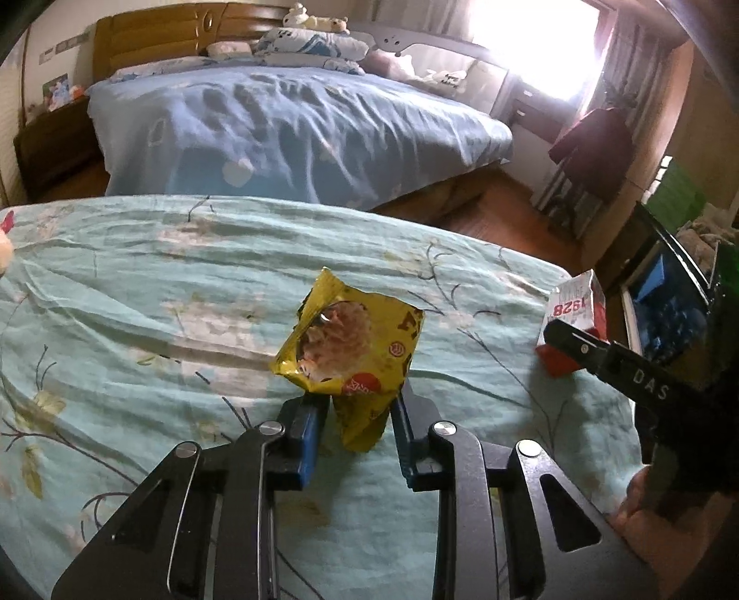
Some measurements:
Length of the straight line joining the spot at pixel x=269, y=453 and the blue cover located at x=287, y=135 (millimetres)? 351 millimetres
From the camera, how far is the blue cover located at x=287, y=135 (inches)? 12.0 inches
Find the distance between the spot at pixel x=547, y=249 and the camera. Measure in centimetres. 145.2 centimetres
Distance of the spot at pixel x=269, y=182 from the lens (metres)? 0.305 metres
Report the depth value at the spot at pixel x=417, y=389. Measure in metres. 0.139 metres
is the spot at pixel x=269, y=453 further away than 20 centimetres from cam no
